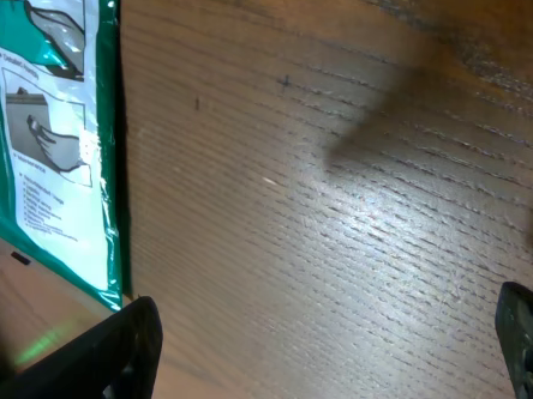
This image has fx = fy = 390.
- finger alignment to the package: Left by 4 inches / up by 3 inches
